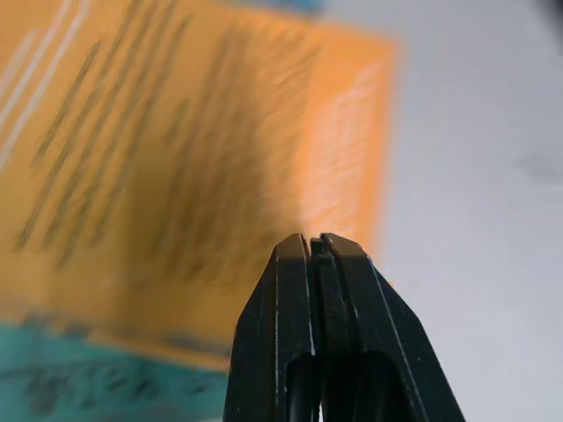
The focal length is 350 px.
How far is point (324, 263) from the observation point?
0.07m

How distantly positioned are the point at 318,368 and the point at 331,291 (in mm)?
15

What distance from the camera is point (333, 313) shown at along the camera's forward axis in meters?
0.07

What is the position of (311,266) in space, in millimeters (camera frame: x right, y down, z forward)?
(8, 13, 76)

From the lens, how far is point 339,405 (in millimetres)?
63

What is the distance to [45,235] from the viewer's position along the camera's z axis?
10.0 cm

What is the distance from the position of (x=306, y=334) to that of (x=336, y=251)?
0.02 metres

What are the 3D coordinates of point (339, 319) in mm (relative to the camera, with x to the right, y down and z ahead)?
(12, 20, 64)

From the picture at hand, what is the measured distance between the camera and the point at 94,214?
0.10 metres

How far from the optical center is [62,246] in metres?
0.10

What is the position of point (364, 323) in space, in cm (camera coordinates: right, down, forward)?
(1.6, 2.0, 6.1)

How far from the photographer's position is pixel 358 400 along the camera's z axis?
0.06m

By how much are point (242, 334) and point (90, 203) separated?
0.228ft

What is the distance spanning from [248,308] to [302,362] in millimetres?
16

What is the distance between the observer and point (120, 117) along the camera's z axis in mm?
113

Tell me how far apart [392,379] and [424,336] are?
0.01m

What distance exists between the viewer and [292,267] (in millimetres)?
73
